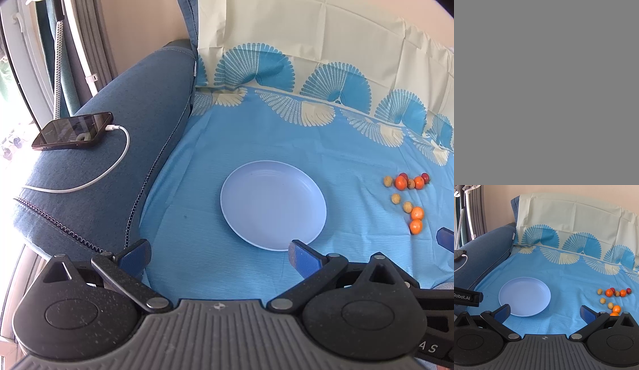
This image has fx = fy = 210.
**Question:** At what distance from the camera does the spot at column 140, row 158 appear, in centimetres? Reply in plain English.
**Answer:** Looks like 35.2 centimetres.

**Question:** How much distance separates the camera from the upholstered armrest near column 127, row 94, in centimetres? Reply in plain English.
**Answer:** The depth is 36.6 centimetres.

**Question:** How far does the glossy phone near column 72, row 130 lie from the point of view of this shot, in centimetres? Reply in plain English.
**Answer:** It's about 27.0 centimetres away.

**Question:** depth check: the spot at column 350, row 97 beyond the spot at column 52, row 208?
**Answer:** Yes

